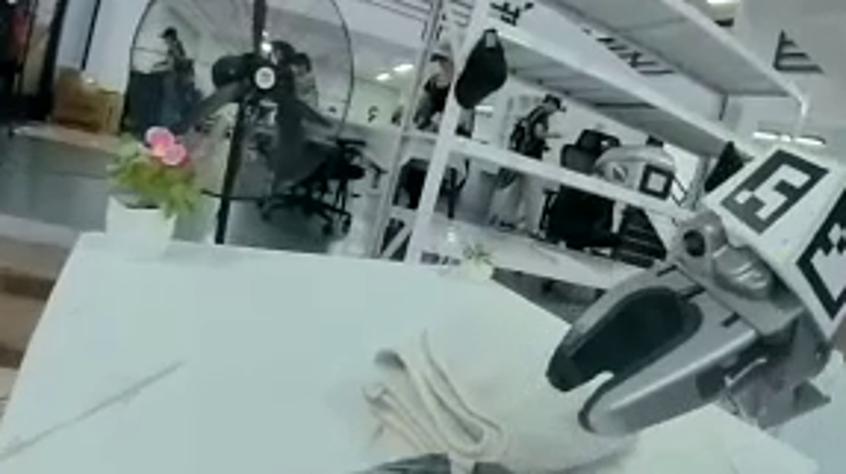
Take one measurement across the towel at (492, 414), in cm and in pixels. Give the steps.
Physical size: about 22.0 cm
Opposite edges: (378, 361), (595, 462)
Apparent size = sqrt((595 - 378)^2 + (462 - 361)^2) = 239 px
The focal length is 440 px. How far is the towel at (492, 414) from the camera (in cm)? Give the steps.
Depth = focal length * physical size / apparent size = 440 * 22.0 / 239 = 40.5 cm
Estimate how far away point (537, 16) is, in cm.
715.9
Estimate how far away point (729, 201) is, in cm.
24.2
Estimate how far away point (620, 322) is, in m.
0.269
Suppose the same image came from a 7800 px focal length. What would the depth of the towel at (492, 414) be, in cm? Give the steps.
Depth = focal length * physical size / apparent size = 7800 * 22.0 / 239 = 718.0 cm
